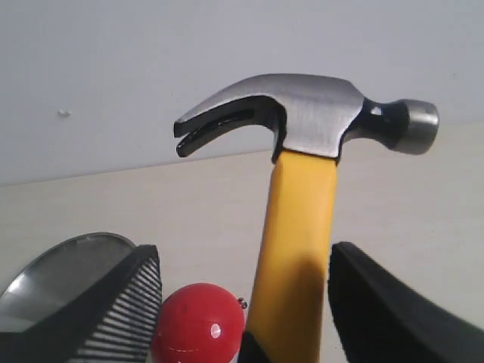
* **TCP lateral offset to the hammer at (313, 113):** Right: 2.4cm.
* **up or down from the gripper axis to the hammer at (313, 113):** Up.
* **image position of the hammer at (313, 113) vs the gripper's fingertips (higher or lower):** Higher.
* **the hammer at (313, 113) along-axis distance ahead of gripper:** 2.7cm.
